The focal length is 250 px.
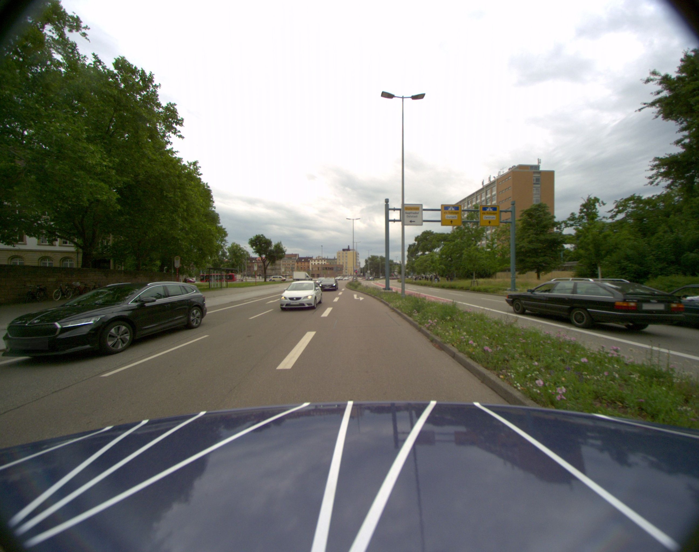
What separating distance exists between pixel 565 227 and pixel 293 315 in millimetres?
39164

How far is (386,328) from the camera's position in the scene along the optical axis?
7.91 m

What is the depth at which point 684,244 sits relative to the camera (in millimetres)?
19026

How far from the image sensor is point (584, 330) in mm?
7494

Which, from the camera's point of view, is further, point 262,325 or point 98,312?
point 262,325

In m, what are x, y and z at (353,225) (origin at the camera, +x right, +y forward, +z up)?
(0.53, 45.68, 9.91)

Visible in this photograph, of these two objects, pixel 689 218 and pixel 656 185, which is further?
pixel 689 218

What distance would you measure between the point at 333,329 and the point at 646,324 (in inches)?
300

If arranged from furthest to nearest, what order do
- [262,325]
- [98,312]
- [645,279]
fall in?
1. [645,279]
2. [262,325]
3. [98,312]

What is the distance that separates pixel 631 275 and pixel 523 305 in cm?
1795

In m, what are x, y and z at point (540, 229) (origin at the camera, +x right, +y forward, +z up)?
(25.03, 32.51, 6.47)

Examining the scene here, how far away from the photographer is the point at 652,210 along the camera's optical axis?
929 inches

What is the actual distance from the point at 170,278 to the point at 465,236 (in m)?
55.8

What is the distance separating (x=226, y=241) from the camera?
4747 cm

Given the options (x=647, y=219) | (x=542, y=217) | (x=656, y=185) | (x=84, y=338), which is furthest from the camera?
(x=542, y=217)

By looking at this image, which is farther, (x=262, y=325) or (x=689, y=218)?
(x=689, y=218)

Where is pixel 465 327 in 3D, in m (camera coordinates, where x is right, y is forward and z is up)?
(2.78, 5.96, -1.19)

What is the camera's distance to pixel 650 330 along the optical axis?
5.42 metres

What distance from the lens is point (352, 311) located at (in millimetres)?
12120

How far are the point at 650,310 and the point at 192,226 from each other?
31.2 meters

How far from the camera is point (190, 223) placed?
84.8ft

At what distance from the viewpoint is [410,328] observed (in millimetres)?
7549

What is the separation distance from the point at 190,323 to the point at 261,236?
49820mm
